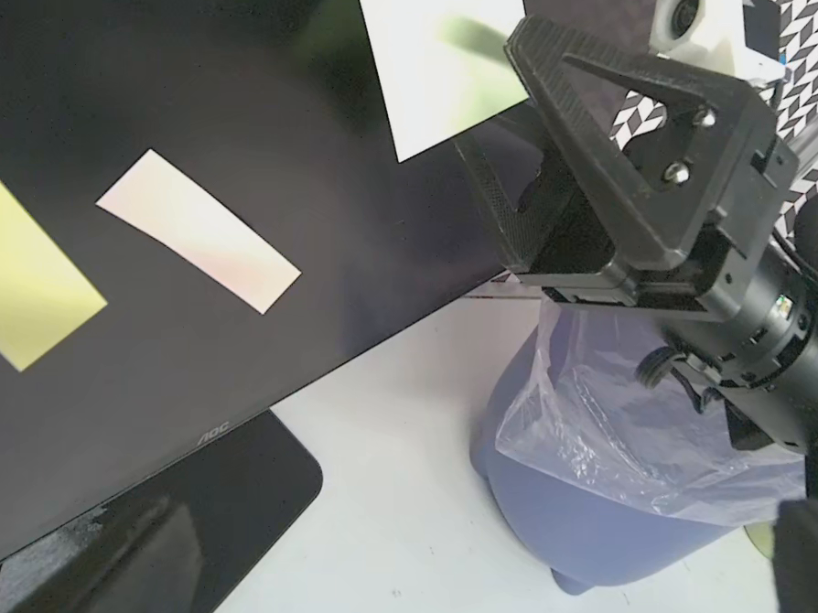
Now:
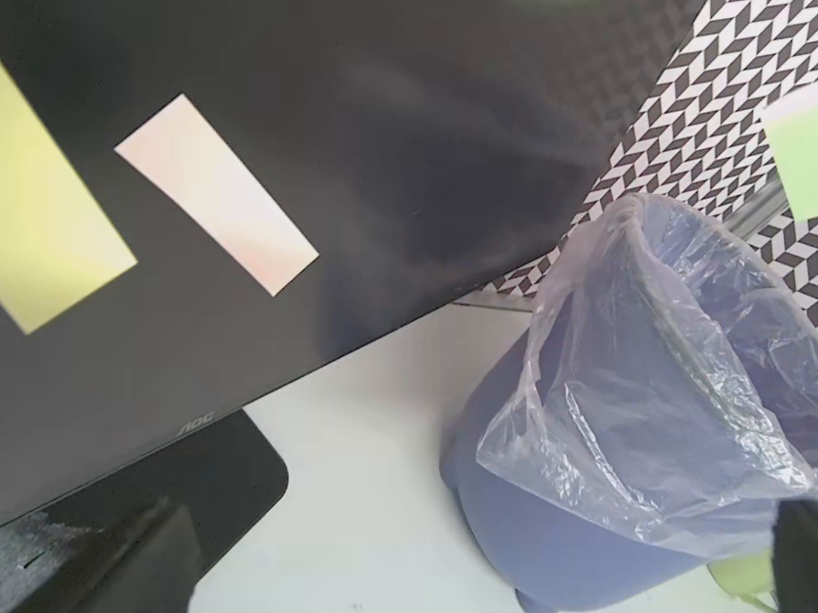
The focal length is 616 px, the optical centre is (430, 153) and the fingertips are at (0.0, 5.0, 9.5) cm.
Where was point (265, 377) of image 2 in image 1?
[278, 380]
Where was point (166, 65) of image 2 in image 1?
[137, 124]
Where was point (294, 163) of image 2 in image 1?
[280, 186]
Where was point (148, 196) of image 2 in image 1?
[133, 239]
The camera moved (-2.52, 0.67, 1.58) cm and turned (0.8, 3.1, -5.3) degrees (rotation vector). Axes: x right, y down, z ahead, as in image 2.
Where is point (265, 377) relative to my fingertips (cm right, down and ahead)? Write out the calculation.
Same point in image 1: (278, 380)
Lens distortion: small
Without the rotation = (278, 380) rotated by (-0.8, -3.1, 5.3) degrees = (220, 377)
Shift in x = 220 - 265 = -45 px
Pixels from centre = 220 - 430 = -210 px
Depth = (focal length · move right - pixels from centre · move ahead) / shift = (616 · (-2.52) - (-210) · 1.58) / (-45) = (-1552.32 - (-331.8)) / (-45) = -1220.52 / (-45) = 27.1 cm
Right of the camera ≈ -7.3 cm
Down from the camera ≈ 9.3 cm
Offset = (right, down, depth) - fingertips = (-7.3, 9.3, 27.1) - (0.0, 5.0, 9.5) = (-7.3, 4.3, 17.6) cm
Would the fingertips close on that exact spot? no
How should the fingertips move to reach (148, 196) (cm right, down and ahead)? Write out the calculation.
Same point in image 1: (133, 239)
Lens distortion: small
Without the rotation = (133, 239) rotated by (-0.8, -3.1, 5.3) degrees = (83, 220)
Shift in x = 83 - 148 = -65 px
Pixels from centre = 83 - 430 = -347 px
Depth = (focal length · move right - pixels from centre · move ahead) / shift = (616 · (-2.52) - (-347) · 1.58) / (-65) = (-1552.32 - (-548.26)) / (-65) = -1004.06 / (-65) = 15.4 cm
Right of the camera = (x - centre x) · depth / focal length = (148 - 430) · 15.4 / 616 = -7.1 cm
Down from the camera = (y - centre y) · depth / focal length = (196 - 153) · 15.4 / 616 = 1.1 cm
Offset = (right, down, depth) - fingertips = (-7.1, 1.1, 15.4) - (0.0, 5.0, 9.5) = (-7.1, -3.9, 5.9) cm
Would the fingertips close on that exact spot? no
